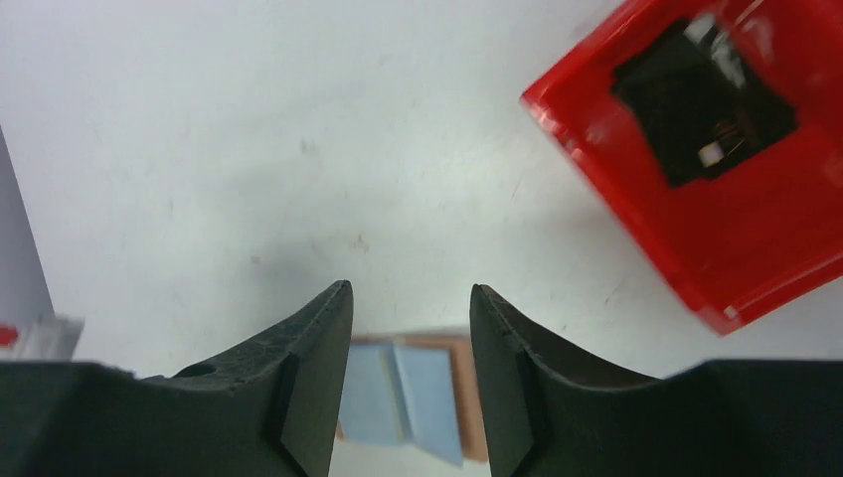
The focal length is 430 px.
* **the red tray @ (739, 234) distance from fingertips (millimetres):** 231
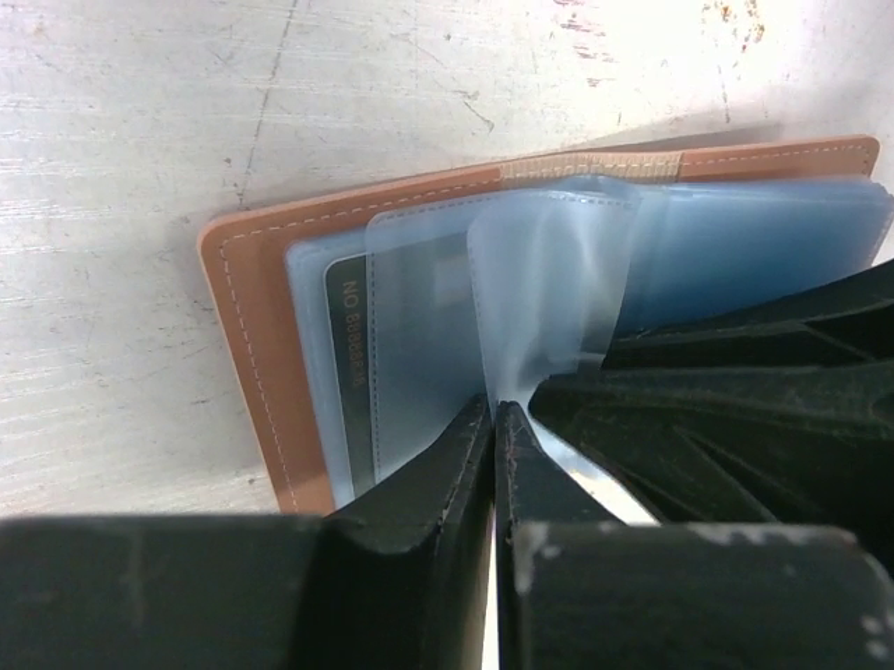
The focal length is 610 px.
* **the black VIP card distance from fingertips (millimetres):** 53
